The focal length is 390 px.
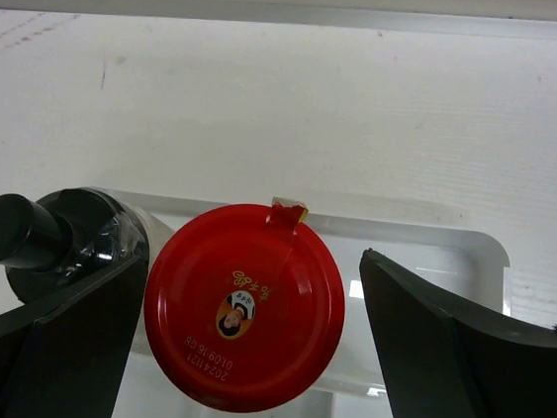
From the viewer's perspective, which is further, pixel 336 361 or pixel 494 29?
pixel 494 29

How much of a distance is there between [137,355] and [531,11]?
0.370 meters

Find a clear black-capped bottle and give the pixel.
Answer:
[46, 234]

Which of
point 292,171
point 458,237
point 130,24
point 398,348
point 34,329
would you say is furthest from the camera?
point 130,24

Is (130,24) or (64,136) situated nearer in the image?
(64,136)

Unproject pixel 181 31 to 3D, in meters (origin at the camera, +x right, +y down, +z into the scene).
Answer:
(-0.082, -0.150, 0.327)

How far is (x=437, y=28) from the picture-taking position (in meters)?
0.303

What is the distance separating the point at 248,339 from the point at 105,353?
0.139 ft

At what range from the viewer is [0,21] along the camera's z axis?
0.354 meters

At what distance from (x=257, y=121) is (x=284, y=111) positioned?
0.021 meters

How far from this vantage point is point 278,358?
0.117 meters

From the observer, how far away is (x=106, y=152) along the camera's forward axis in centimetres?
30.0

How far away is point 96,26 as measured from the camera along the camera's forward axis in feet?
1.112

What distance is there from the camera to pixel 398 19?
12.14 inches

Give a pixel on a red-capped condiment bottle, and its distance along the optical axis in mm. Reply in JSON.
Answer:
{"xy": [244, 303], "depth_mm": 122}

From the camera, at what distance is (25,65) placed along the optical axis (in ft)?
1.099

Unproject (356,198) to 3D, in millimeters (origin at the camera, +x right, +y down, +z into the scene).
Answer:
(54, -7, 270)

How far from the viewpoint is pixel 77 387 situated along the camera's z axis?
0.095m

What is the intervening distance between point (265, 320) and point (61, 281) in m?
0.090
